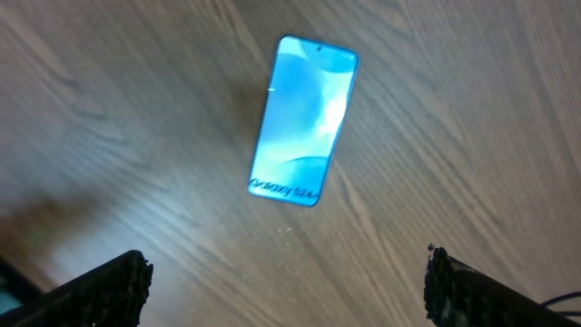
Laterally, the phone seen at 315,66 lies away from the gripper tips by 0.022m right.
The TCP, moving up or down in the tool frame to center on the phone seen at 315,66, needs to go 0.033m up.
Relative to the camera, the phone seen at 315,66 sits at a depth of 0.269m.
